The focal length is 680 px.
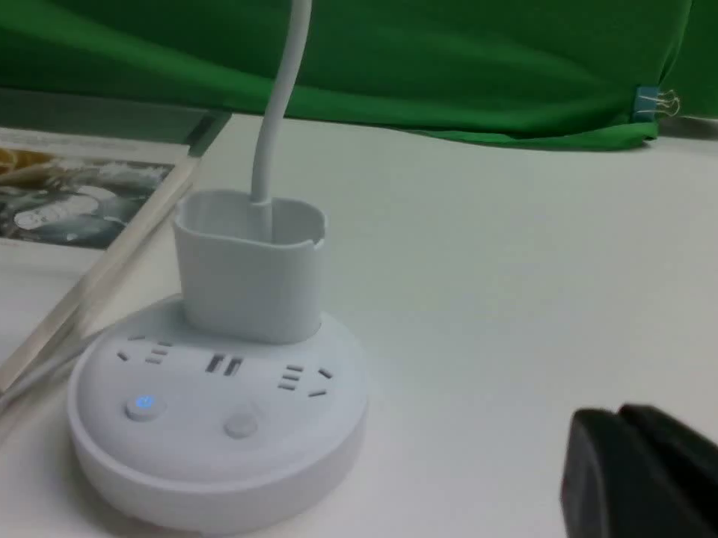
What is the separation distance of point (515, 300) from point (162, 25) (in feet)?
1.406

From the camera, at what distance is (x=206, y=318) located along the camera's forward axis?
32.1 centimetres

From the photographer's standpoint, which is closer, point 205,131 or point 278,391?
point 278,391

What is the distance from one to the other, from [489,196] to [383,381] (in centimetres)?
23.6

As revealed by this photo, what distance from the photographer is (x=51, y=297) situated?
1.079ft

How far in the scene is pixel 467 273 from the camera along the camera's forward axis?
436mm

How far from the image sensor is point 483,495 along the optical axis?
290mm

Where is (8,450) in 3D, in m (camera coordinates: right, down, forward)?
(-0.151, 0.078, 0.295)

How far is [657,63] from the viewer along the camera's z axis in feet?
1.962

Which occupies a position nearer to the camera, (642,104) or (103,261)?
(103,261)

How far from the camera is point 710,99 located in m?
0.619

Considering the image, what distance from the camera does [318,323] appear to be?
0.330m

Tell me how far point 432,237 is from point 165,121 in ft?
0.952

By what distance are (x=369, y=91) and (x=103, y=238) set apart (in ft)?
1.123

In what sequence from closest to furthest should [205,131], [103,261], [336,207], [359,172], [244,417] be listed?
[244,417], [103,261], [336,207], [359,172], [205,131]

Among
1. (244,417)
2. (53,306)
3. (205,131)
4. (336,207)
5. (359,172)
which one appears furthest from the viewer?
(205,131)

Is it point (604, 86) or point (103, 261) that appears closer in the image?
point (103, 261)

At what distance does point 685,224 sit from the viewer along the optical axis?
510 millimetres

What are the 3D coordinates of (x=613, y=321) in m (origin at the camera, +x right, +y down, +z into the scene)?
(0.151, 0.031, 0.402)

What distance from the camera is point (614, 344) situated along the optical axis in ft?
1.258

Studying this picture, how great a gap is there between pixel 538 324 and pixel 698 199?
243mm

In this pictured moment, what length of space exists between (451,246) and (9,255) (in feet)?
0.877

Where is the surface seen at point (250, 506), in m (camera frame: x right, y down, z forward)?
(-0.042, 0.092, 0.261)
